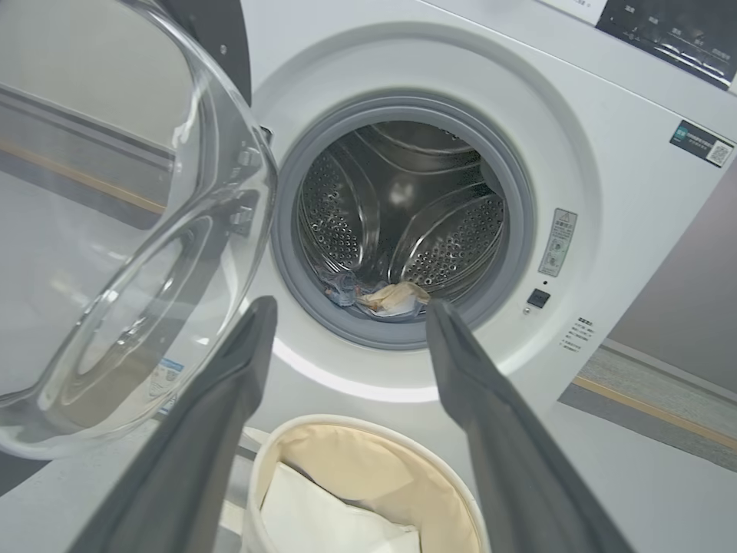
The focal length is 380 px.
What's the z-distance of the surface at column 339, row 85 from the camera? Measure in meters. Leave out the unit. 0.409
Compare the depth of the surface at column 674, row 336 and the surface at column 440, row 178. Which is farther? surface at column 674, row 336
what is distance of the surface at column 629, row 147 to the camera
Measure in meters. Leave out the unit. 0.383
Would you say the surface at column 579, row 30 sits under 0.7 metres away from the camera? yes
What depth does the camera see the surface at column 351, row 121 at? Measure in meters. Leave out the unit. 0.421
